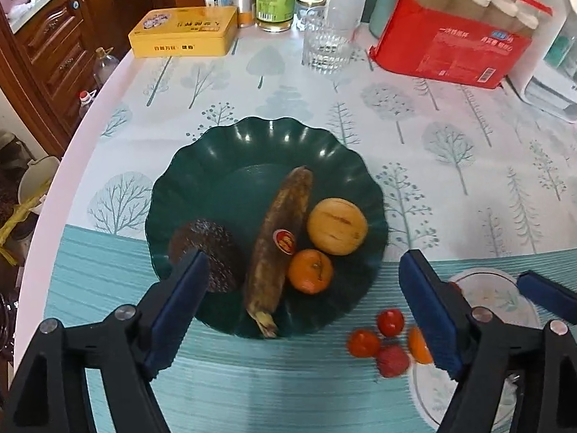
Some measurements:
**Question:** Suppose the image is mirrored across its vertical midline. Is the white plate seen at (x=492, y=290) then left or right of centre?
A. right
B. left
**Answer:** B. left

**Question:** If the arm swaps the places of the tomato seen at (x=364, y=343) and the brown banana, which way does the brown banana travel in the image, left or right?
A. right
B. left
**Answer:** A. right

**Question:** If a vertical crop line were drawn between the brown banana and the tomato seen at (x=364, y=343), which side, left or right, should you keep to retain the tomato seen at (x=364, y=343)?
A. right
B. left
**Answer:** A. right

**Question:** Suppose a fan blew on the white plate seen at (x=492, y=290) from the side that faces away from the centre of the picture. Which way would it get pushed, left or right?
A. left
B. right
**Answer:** A. left

